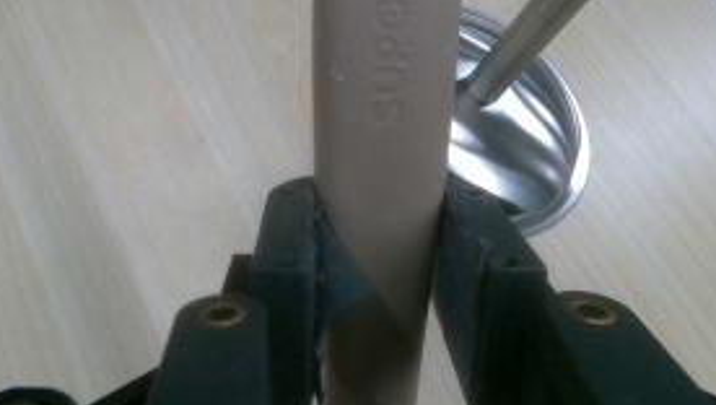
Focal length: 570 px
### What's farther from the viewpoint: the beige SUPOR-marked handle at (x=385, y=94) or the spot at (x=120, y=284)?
The spot at (x=120, y=284) is the more distant one.

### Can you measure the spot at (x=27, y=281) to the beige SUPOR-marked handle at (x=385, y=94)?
Looks like 0.182m.

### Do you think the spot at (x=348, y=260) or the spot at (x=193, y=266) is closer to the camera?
the spot at (x=348, y=260)

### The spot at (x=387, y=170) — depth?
About 0.084m.

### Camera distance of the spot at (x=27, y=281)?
About 0.202m.

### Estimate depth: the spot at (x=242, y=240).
The depth is 0.235m.

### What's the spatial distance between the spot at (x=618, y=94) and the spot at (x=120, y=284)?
The distance is about 0.298m.

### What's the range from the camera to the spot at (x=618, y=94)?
Looks like 0.346m.

